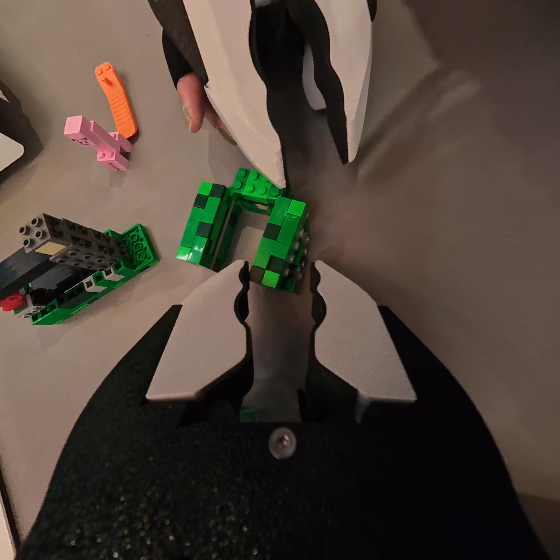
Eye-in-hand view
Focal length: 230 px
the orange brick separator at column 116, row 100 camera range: 20 centimeters
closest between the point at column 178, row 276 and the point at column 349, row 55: The point at column 349, row 55
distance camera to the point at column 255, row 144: 11 centimeters
